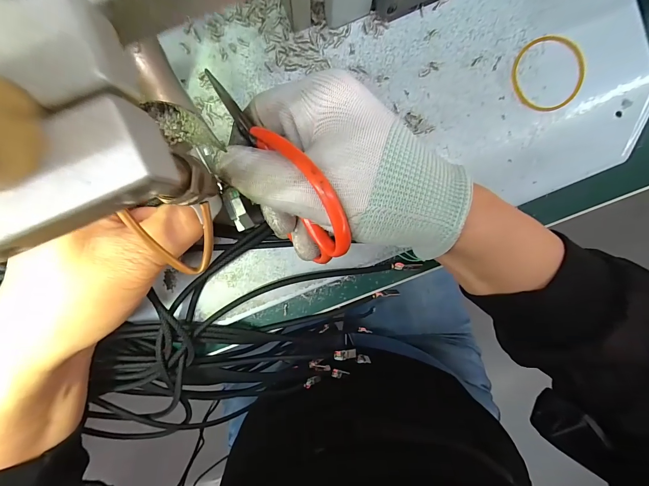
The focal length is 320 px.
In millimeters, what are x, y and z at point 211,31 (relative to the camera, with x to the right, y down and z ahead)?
(-72, -136, 203)

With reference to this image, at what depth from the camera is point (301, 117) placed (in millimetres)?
148

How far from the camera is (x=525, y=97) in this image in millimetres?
208

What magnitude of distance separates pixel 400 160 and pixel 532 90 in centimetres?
14.5

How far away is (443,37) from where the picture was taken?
8.09 inches

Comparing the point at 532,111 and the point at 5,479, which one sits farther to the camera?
the point at 532,111

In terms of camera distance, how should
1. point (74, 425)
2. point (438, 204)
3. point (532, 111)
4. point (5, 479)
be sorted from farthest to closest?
1. point (532, 111)
2. point (74, 425)
3. point (5, 479)
4. point (438, 204)

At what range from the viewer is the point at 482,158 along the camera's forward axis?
0.699ft

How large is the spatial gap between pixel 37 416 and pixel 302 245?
0.158m

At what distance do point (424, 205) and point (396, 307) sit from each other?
337 mm

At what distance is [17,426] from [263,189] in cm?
16.3

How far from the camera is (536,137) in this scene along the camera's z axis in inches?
8.29

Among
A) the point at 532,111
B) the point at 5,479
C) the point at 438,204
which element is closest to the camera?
the point at 438,204

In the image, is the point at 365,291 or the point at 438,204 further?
the point at 365,291

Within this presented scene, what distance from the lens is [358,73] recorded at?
20.7 cm

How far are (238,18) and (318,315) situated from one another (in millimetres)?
209

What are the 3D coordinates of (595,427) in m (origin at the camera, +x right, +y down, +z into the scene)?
(0.162, 0.111, 0.190)

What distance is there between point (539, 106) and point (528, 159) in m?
0.035

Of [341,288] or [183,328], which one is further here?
[341,288]

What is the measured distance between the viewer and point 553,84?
208 mm

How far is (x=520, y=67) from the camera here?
208 mm

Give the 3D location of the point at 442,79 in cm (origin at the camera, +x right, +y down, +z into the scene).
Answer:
(7.8, -10.7, 20.8)

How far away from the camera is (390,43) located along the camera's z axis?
8.12 inches
